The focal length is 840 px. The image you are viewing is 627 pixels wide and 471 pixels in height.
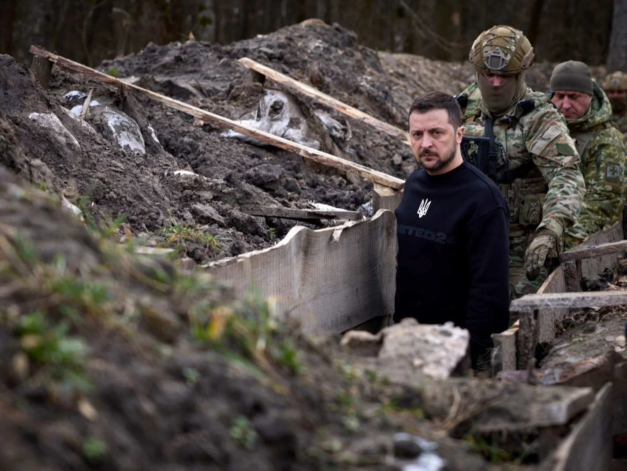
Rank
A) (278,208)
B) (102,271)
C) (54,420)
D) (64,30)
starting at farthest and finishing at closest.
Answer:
1. (64,30)
2. (278,208)
3. (102,271)
4. (54,420)

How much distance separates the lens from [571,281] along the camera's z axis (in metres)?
6.06

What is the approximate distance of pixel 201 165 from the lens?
618 cm

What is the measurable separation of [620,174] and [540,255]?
2614 millimetres

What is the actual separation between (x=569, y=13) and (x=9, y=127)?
15507 mm

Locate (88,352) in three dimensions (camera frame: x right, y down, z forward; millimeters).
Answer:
(-602, 313, 2236)

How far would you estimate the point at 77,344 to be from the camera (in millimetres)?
2156

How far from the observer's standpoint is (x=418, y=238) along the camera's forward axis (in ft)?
16.0

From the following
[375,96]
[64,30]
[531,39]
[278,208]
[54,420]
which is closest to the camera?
[54,420]

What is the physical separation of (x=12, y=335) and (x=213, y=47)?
25.8 feet

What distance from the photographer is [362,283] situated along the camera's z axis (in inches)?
211

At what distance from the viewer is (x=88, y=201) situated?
460cm

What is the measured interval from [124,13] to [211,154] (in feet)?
25.8

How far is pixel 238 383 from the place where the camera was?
8.04 ft

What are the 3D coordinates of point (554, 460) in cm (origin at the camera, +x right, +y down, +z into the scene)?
(74, 69, 257)

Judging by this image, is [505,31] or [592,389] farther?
[505,31]

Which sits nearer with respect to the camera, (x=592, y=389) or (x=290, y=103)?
(x=592, y=389)

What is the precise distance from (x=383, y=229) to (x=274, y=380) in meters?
3.11

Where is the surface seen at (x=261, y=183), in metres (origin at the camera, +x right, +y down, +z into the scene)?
(-0.37, -0.37, 6.03)

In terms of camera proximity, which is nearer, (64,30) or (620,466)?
(620,466)

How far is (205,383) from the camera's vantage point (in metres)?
2.40

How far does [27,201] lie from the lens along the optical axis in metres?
2.76

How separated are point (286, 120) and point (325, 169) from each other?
75 centimetres
